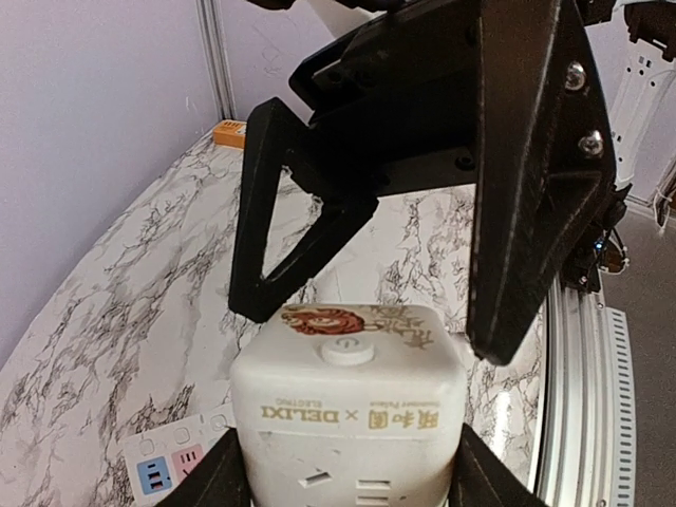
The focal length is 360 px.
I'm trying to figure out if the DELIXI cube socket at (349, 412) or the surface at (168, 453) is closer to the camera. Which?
the DELIXI cube socket at (349, 412)
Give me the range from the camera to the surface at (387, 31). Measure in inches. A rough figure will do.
3 in
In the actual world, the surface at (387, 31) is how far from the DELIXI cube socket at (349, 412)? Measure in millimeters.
101 mm
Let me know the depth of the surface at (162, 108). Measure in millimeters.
603 mm
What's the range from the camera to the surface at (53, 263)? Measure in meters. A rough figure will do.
0.45 m
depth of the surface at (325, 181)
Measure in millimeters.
143 mm
